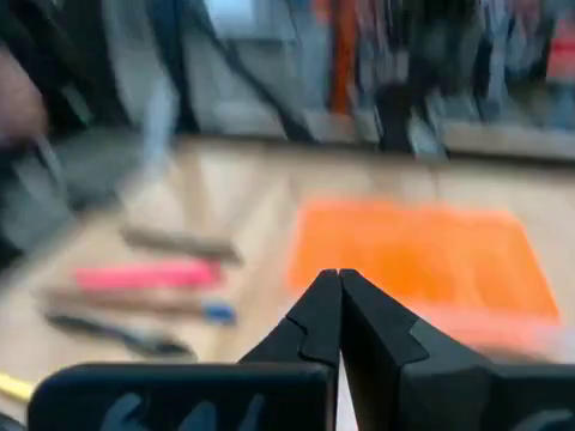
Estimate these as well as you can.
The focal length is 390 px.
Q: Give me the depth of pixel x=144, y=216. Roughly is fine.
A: 47 cm
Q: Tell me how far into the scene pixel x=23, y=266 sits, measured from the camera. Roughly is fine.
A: 39 cm
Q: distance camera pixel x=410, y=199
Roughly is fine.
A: 49 cm
